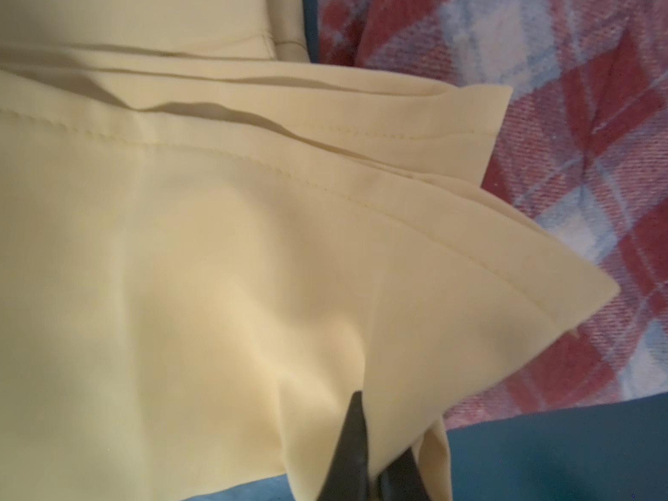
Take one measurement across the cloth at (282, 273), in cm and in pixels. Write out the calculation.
Physical size ≈ 15.5 cm
Edges: (282, 62), (282, 473)
Size in the image = 473 − 62 = 411 px
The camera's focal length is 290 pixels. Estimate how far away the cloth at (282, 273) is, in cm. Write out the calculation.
Distance = focal length × physical size ÷ size in the image = 290 × 15.5 ÷ 411 = 10.9 cm
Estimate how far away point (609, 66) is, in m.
0.121
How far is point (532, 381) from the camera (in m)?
0.142
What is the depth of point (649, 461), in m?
0.216
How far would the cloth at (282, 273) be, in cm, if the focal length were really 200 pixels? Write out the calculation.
Distance = focal length × physical size ÷ size in the image = 200 × 15.5 ÷ 411 = 7.5 cm
